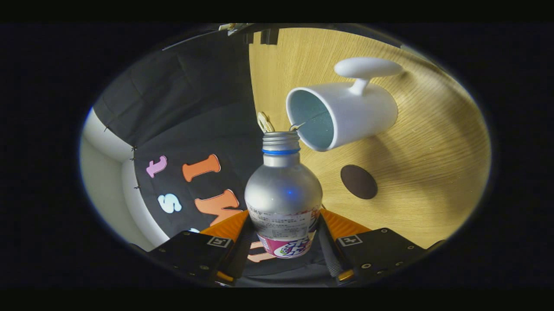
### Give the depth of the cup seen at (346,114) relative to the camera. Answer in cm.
Roughly 8cm.

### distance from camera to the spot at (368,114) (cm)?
Its depth is about 8cm.

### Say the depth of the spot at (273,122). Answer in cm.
That's 41cm.

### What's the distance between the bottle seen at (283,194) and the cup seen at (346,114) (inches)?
roughly 3in

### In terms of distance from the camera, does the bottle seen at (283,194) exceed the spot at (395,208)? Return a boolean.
false

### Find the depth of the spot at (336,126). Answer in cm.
The depth is 8cm.

